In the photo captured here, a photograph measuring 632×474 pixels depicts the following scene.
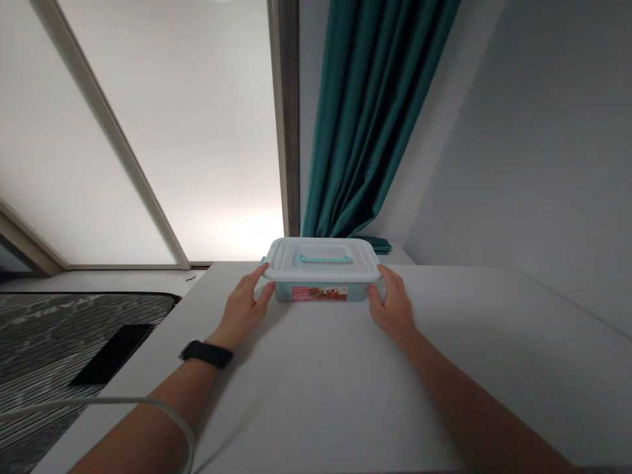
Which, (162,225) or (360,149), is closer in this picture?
(360,149)

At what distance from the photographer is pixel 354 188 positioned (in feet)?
3.075

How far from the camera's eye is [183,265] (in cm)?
156.4

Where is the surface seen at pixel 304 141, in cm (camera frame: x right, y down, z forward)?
(-5.0, -55.9, 90.1)

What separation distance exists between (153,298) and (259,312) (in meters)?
0.556

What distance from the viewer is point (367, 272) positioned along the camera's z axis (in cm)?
39.6

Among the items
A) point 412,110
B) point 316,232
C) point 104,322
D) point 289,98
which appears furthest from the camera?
point 316,232

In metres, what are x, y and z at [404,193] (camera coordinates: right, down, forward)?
(0.495, -0.322, 1.131)

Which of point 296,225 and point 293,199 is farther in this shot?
point 296,225

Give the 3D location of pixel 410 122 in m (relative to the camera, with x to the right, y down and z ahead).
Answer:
(0.339, -0.543, 0.717)

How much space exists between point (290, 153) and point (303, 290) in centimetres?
82.2

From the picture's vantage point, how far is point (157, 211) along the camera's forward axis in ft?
3.978

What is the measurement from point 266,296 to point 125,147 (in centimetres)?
117.1

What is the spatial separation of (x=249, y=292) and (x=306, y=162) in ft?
2.765

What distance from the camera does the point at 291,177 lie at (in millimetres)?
1009

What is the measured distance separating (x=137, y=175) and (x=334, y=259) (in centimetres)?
120.2

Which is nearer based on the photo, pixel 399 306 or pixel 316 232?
pixel 399 306

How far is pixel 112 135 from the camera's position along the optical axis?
89.2cm

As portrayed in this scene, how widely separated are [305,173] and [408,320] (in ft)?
3.005

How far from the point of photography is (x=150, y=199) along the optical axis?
1152mm

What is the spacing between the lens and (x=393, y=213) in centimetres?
120.0

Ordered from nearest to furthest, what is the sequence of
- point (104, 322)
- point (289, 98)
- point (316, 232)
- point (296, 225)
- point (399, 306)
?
point (399, 306) → point (104, 322) → point (289, 98) → point (316, 232) → point (296, 225)

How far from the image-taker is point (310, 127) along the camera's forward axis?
86.2 centimetres
